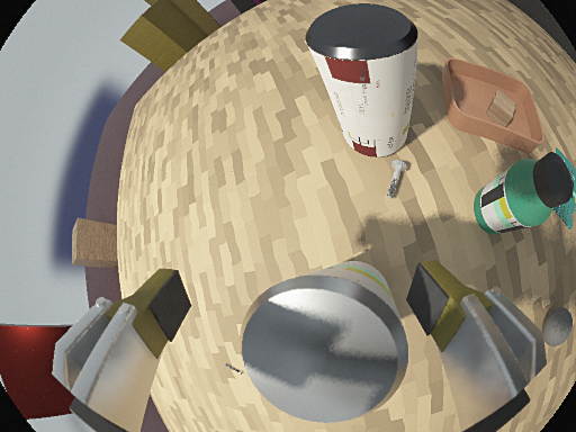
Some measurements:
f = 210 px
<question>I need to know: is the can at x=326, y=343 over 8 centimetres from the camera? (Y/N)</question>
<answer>N</answer>
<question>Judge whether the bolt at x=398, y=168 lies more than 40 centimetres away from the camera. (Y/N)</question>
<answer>N</answer>
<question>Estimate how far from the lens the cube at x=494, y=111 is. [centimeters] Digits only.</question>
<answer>11.4</answer>
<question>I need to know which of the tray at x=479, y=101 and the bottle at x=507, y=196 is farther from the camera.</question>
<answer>tray</answer>
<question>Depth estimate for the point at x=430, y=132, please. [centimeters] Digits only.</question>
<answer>15.9</answer>
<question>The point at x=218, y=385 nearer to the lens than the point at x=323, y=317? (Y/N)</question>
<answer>N</answer>
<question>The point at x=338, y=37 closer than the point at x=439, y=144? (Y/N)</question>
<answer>Y</answer>
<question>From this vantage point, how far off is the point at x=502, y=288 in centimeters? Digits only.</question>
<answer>10.7</answer>
